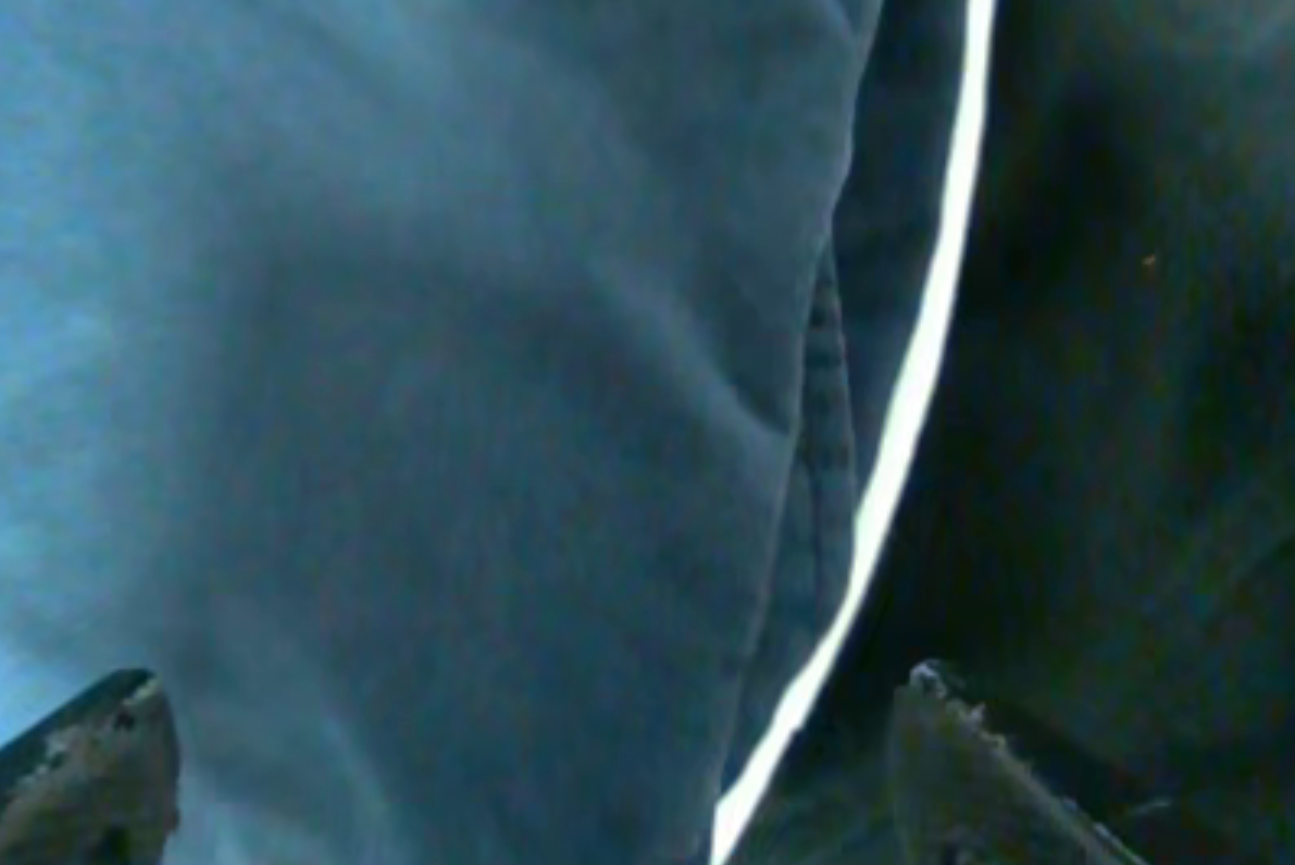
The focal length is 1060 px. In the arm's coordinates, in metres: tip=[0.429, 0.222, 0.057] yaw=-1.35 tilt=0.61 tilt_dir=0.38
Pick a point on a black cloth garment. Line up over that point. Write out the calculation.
Black cloth garment: at (1228, 543)
Where the gripper would land: (547, 687)
Gap right in the image ≈ 0.084 m
Gap up in the image ≈ 0.015 m
Image right, in the arm's axes = (cos(yaw), sin(yaw)) = (cos(-1.35), sin(-1.35)) = (0.219, -0.976)
Image up, in the arm's axes = (-sin(yaw), cos(yaw)) = (0.976, 0.219)
Move = gap right · image right + gap up · image up = 0.084 · (0.219, -0.976) + 0.015 · (0.976, 0.219) = (0.033, -0.079) m
Target = tip + move = (0.429, 0.222) + (0.033, -0.079) = (0.462, 0.143) m
Length of the move = √(0.033² + (-0.079)²) = 0.086 m
Lined up before the move (within 0.02 m)? 0.086 ≥ 0.02, so no
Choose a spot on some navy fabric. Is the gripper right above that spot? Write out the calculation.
Navy fabric: at (171, 145)
Where the gripper would land: (547, 687)
Gap right in the image ≈ -0.047 m
Gap up in the image ≈ 0.062 m
Image right, in the arm's axes = (cos(yaw), sin(yaw)) = (cos(-1.35), sin(-1.35)) = (0.219, -0.976)
Image up, in the arm's axes = (-sin(yaw), cos(yaw)) = (0.976, 0.219)
Move = gap right · image right + gap up · image up = -0.047 · (0.219, -0.976) + 0.062 · (0.976, 0.219) = (0.050, 0.059) m
Target = tip + move = (0.429, 0.222) + (0.050, 0.059) = (0.479, 0.281) m
Length of the move = √(0.050² + 0.059²) = 0.077 m
Lined up (within 0.02 m)? 0.077 ≥ 0.02, so no
